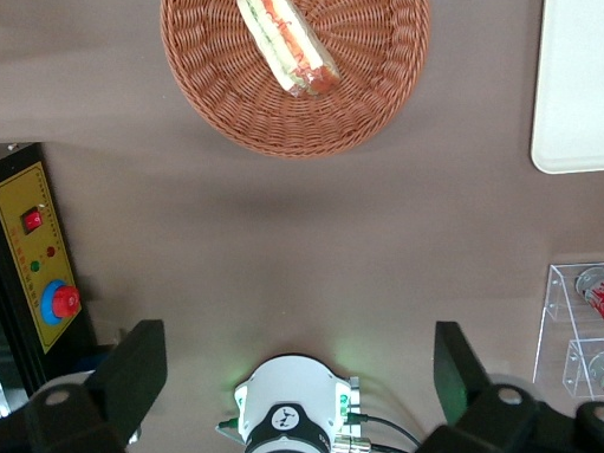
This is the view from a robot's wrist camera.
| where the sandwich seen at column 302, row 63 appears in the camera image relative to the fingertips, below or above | above |
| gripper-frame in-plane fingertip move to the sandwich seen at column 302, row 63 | left: 2.1 centimetres, then up: 11.8 centimetres |
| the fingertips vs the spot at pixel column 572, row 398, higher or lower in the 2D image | higher |
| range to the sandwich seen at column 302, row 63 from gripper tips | 32.8 centimetres |
